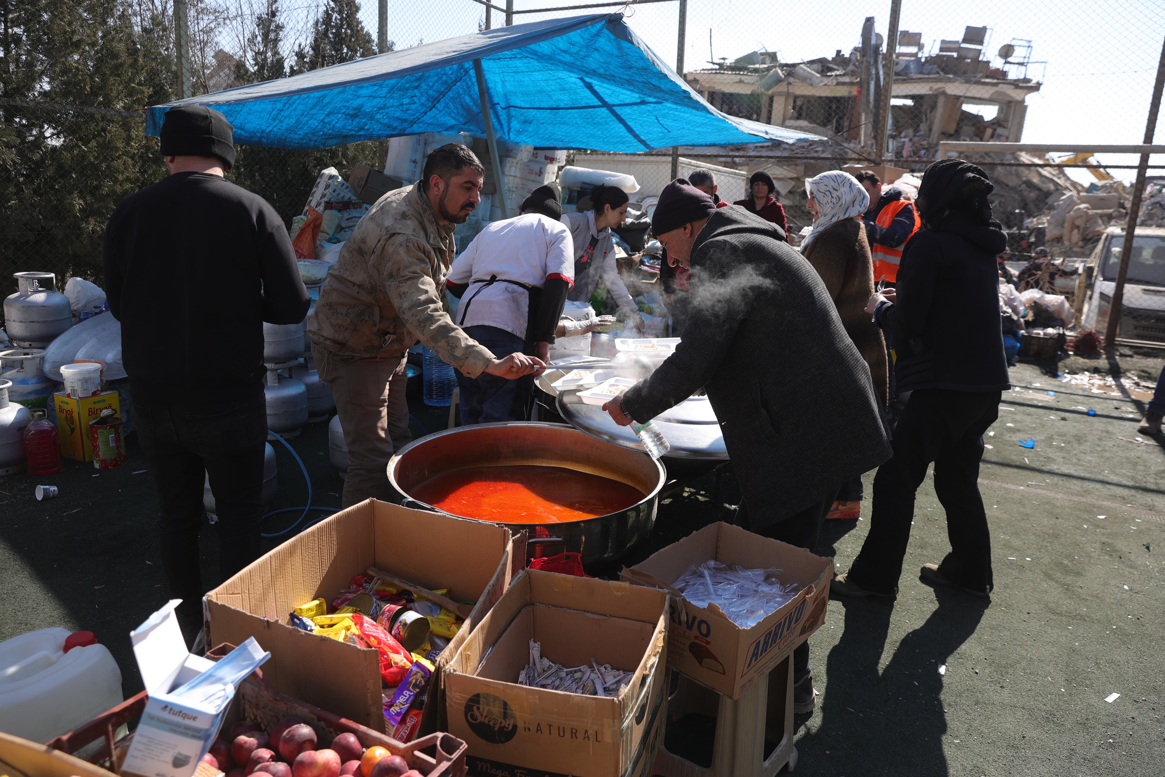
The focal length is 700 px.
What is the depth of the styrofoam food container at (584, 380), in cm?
384.2
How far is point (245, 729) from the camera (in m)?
1.562
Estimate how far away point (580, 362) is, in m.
4.273
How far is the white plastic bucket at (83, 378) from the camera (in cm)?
459.8
